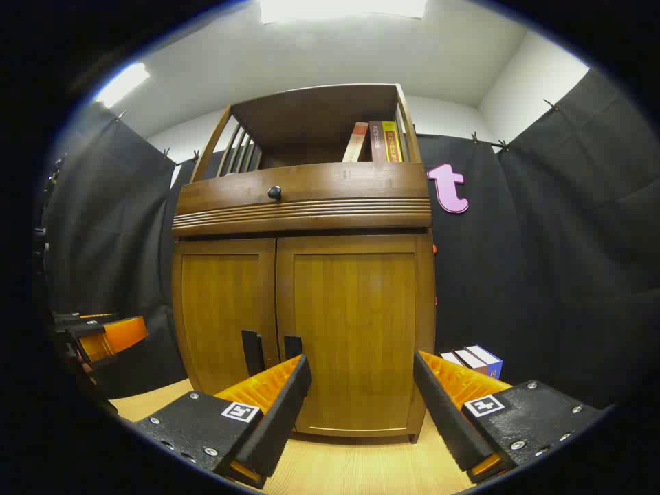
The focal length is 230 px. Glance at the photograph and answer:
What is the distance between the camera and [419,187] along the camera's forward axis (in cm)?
39.7

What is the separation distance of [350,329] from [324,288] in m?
0.098

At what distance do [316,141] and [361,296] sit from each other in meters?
0.841

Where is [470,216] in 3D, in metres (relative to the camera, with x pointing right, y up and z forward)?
(0.654, 0.173, 0.871)

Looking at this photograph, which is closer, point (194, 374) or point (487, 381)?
point (487, 381)

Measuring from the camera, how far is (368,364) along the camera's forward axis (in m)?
0.349

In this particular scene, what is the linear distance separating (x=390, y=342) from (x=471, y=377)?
293 millimetres

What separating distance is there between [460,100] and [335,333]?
2480 millimetres

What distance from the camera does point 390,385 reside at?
13.02 inches

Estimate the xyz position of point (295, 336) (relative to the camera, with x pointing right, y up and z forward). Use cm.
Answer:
(-6.6, -18.1, 36.6)

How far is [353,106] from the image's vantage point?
65.5 centimetres

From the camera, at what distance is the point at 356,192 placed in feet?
1.360

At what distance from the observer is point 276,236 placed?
1.448 ft

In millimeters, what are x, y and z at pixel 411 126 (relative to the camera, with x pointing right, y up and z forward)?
(209, 375, 480)

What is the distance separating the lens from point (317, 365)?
14.43 inches

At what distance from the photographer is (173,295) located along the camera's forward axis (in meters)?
0.430

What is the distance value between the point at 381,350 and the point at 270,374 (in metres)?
0.295

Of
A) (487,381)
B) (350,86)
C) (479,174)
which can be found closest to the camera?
(487,381)

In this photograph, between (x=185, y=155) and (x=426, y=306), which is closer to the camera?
(x=426, y=306)

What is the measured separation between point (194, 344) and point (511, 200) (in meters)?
1.442

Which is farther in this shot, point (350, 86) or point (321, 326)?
point (350, 86)

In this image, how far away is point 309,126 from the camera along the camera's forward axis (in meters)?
0.792

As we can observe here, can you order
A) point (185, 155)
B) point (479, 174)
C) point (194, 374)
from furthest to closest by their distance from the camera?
point (185, 155)
point (479, 174)
point (194, 374)
